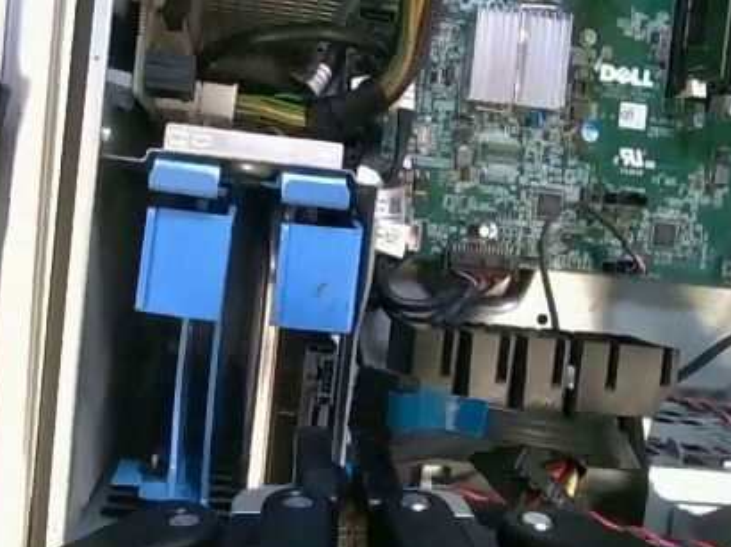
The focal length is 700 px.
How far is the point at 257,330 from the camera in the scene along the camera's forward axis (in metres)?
0.193

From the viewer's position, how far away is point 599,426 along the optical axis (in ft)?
0.864

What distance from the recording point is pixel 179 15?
0.193 m

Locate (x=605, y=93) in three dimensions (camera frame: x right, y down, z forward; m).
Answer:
(0.110, -0.084, 0.334)

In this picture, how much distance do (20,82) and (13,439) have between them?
167 mm

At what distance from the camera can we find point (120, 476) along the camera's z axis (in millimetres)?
208

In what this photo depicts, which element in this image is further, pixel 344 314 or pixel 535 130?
pixel 535 130

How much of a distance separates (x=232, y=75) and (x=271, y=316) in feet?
0.456

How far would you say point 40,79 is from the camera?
1.007 ft

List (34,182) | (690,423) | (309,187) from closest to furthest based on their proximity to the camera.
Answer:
(309,187) → (34,182) → (690,423)

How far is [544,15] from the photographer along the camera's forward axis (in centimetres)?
31.8

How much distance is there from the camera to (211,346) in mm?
208

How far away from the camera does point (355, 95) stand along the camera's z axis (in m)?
0.243

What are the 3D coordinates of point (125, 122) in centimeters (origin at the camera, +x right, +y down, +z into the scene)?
(-6.3, -4.0, 17.8)

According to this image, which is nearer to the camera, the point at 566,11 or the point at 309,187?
the point at 309,187

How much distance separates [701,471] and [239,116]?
0.681ft

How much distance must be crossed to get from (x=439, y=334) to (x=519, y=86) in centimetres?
13.0

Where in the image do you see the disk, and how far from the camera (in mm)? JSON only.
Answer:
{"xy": [323, 403], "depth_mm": 187}
